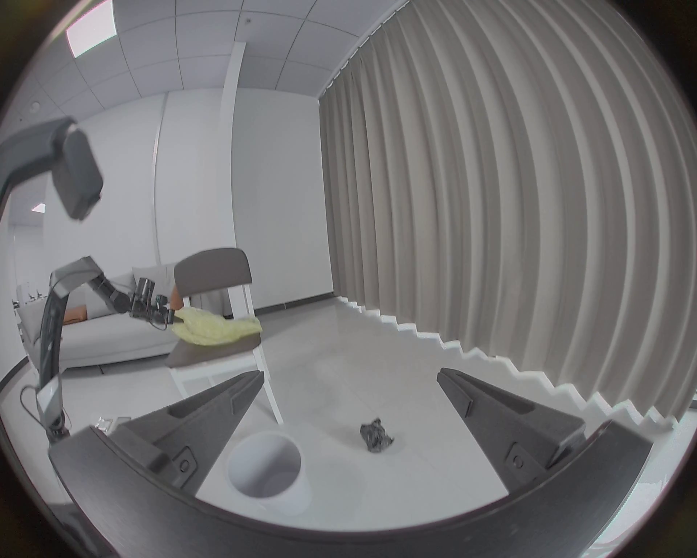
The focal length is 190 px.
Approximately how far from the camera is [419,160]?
3.608 feet

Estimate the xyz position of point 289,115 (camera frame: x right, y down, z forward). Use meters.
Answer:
(-0.778, -2.181, 1.958)

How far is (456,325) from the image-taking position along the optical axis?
1.122 m

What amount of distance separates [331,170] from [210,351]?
7.299 feet

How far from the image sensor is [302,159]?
7.051ft

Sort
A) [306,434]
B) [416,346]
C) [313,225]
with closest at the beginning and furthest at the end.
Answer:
[306,434] → [416,346] → [313,225]

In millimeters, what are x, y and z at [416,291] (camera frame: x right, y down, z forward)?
(506, 89, 1332)

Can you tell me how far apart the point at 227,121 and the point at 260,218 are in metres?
1.097

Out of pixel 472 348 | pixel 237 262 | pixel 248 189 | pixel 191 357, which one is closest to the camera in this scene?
pixel 191 357

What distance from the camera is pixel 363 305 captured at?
2046 mm

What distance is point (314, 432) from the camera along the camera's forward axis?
2.160ft

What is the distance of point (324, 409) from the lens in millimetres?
793

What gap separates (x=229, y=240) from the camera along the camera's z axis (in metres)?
1.272

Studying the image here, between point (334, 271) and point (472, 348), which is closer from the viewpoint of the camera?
point (472, 348)

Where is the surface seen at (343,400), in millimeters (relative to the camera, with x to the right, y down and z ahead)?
(-22, 608, 841)

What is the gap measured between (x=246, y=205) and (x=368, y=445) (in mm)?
2365

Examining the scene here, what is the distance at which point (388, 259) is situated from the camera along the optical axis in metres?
1.621

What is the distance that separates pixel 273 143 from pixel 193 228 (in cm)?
140.0

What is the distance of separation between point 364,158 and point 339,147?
1.615ft

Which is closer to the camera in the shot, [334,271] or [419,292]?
[419,292]

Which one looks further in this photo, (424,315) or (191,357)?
(424,315)

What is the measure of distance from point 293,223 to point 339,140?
1116 millimetres

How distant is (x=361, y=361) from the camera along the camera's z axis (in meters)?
1.160
